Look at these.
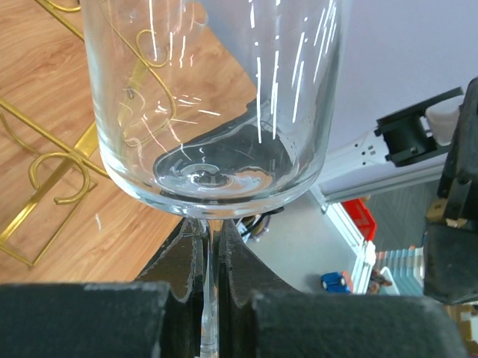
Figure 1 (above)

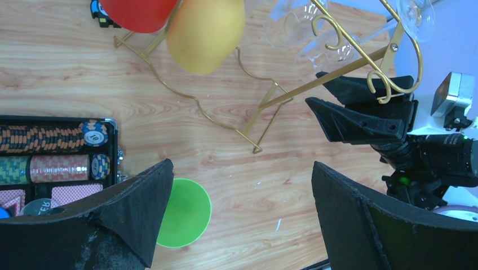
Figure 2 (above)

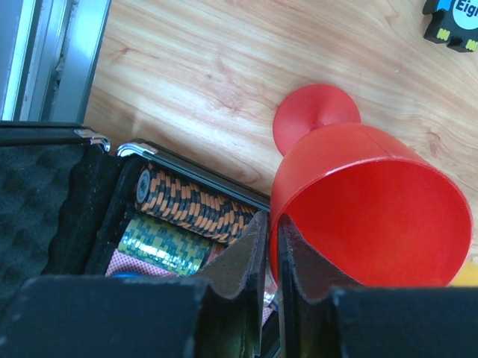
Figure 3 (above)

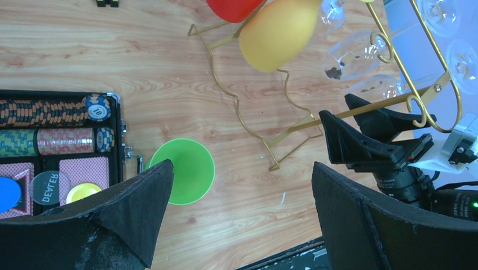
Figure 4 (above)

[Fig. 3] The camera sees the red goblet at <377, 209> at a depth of 15.2 cm.
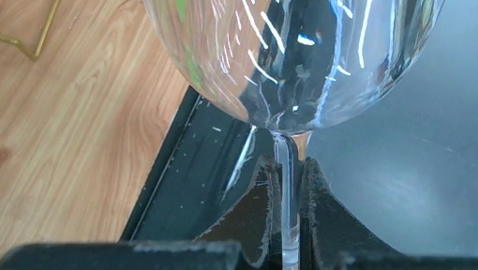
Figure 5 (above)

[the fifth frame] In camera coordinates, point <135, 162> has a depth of 39.8 cm.
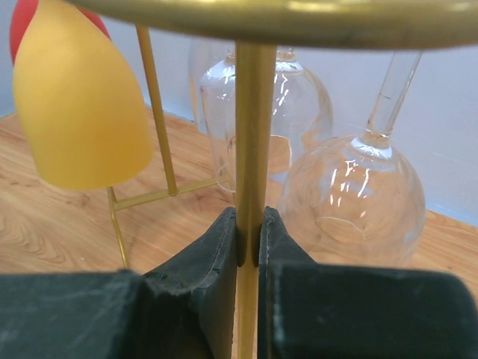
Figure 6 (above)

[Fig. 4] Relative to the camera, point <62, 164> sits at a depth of 36.8 cm.
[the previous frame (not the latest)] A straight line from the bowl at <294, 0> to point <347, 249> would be 4.5 cm long.
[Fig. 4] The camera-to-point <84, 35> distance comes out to 42.7 cm.
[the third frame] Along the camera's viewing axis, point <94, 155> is 25.0 cm out.
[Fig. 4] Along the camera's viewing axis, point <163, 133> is 46.1 cm out.
